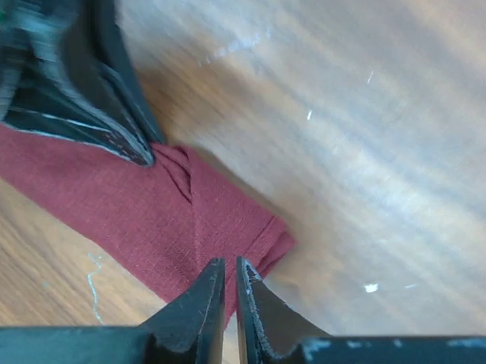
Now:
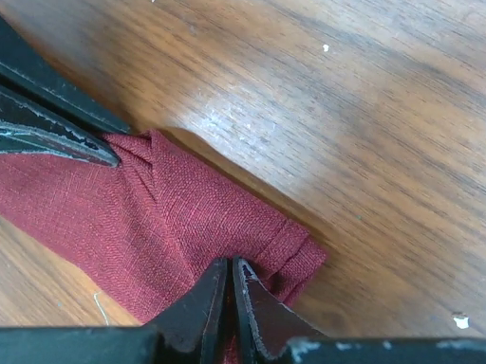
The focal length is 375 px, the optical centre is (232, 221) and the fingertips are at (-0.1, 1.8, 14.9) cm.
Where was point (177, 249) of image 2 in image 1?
[190, 233]
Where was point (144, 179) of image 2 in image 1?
[176, 179]
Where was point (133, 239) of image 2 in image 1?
[158, 221]
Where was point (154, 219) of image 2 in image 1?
[175, 208]
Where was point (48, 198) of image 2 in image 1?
[81, 183]
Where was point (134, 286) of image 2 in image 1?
[154, 255]
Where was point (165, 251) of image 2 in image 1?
[180, 233]
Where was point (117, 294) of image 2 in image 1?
[135, 261]
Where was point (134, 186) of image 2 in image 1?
[163, 182]
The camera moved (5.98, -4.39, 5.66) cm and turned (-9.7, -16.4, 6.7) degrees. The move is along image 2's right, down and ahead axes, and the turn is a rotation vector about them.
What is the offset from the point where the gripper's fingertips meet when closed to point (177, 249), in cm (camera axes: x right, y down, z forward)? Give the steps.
In image 1: (190, 233)
Lens distortion: small
Without the rotation = (190, 233) rotated by (9.7, 16.4, -6.7) degrees = (296, 167)
Shift in x = 296 − 177 = 119 px
Pixels from centre = 296 − 232 = 64 px
Depth = (focal length × move right − pixels from centre × move ahead) / shift = (375 × 5.98 − 64 × 5.66) / 119 = (2242.5 − 362.24) / 119 = 1880.26 / 119 = 15.8 cm
Right of the camera = (x − centre x) × depth / focal length = (177 − 232) × 15.8 / 375 = -2.3 cm
Down from the camera = (y − centre y) × depth / focal length = (249 − 221) × 15.8 / 375 = 1.2 cm
Offset = (right, down, depth) − fingertips = (-2.3, 1.2, 15.8) − (-0.1, 1.8, 14.9) = (-2.2, -0.6, 0.9) cm
Is that point where the fingertips would close? maybe
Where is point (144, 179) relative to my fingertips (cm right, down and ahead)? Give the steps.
In image 1: (176, 179)
Lens distortion: small
Without the rotation = (176, 179) rotated by (9.7, 16.4, -6.7) degrees = (276, 114)
Shift in x = 276 − 144 = 132 px
Pixels from centre = 276 − 232 = 44 px
Depth = (focal length × move right − pixels from centre × move ahead) / shift = (375 × 5.98 − 44 × 5.66) / 132 = (2242.5 − 249.04) / 132 = 1993.46 / 132 = 15.1 cm
Right of the camera = (x − centre x) × depth / focal length = (144 − 232) × 15.1 / 375 = -3.5 cm
Down from the camera = (y − centre y) × depth / focal length = (179 − 221) × 15.1 / 375 = -1.7 cm
Offset = (right, down, depth) − fingertips = (-3.5, -1.7, 15.1) − (-0.1, 1.8, 14.9) = (-3.4, -3.5, 0.2) cm
Is that point where the fingertips would close? no
